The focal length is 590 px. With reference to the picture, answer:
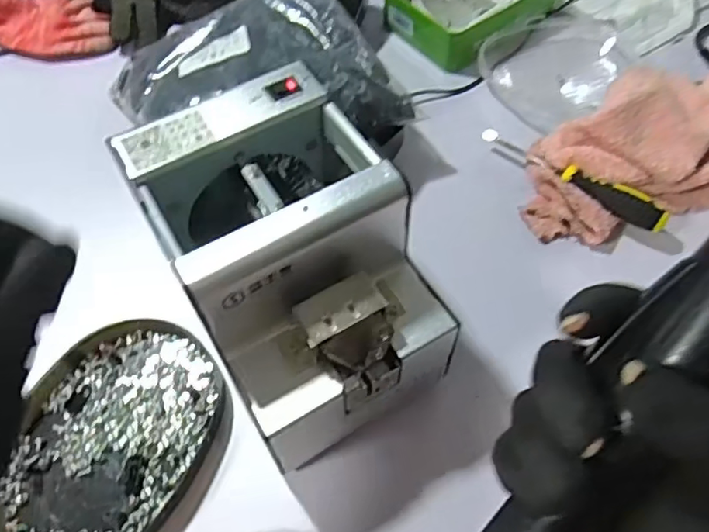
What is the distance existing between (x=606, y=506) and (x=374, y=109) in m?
0.324

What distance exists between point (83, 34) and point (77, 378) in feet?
1.178

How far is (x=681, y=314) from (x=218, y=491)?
0.284 meters

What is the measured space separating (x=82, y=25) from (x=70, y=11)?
0.089 feet

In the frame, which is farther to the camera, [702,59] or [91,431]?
[702,59]

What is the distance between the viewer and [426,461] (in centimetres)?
39.0

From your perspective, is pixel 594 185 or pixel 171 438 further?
pixel 594 185

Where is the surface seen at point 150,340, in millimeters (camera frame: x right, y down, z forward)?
(-144, 52, 418)

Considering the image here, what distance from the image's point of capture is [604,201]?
0.448 m

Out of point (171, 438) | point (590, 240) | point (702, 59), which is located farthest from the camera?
point (702, 59)

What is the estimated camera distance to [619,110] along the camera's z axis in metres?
0.446

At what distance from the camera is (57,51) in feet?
1.887

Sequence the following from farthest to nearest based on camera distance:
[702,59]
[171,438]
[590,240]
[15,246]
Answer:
[702,59] → [590,240] → [171,438] → [15,246]

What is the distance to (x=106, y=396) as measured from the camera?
0.395 m

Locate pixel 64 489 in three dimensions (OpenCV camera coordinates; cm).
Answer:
(-17.8, 13.8, 36.4)

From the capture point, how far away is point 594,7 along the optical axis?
0.587 meters

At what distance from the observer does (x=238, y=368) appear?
0.323 metres

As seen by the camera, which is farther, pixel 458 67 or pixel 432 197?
pixel 458 67

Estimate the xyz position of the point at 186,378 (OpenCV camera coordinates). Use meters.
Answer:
(-0.114, 0.076, 0.401)

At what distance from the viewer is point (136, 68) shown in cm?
50.3

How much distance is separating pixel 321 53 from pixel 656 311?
345 millimetres

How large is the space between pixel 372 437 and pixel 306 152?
0.628ft

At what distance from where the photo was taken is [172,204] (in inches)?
13.45
